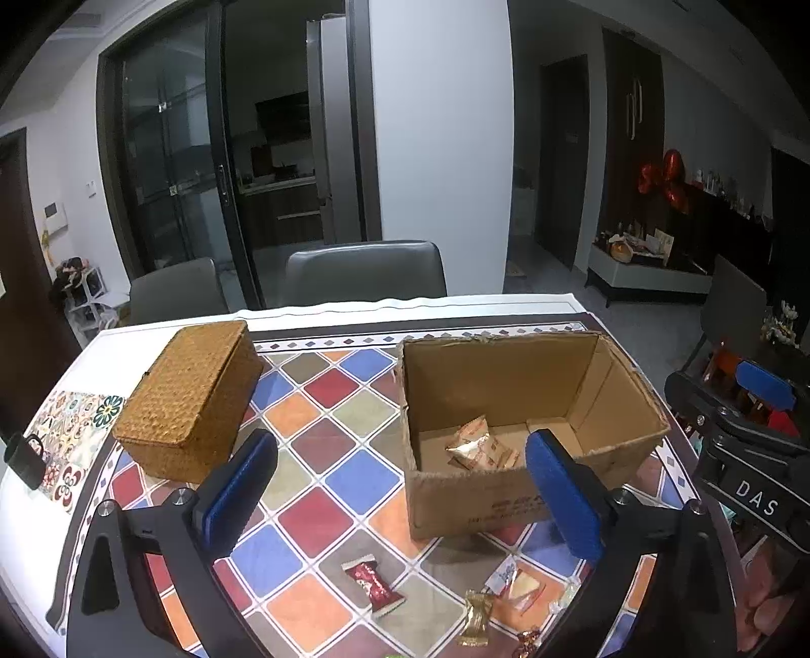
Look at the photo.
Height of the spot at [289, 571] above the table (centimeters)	0
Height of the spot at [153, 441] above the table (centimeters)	9
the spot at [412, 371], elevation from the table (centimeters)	12
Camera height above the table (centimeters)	33
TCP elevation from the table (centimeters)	22
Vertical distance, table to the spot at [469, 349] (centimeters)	14
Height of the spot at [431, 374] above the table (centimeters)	11
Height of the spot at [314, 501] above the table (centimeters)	0
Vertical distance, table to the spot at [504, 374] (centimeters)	10
